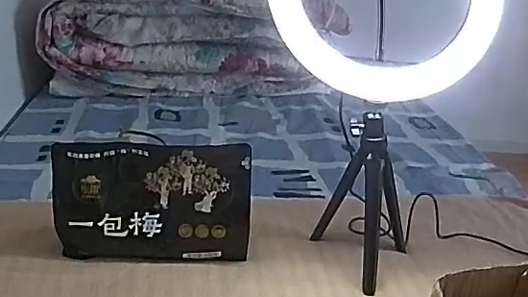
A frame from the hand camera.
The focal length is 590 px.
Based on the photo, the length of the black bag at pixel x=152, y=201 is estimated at 0.238 metres.
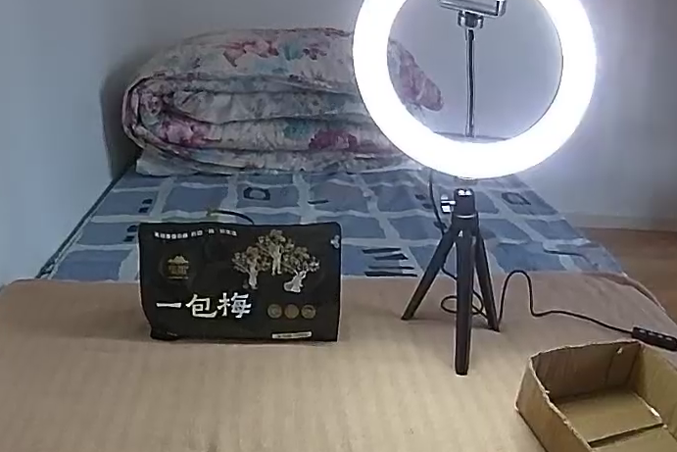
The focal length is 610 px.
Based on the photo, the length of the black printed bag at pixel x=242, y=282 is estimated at 0.237 metres.
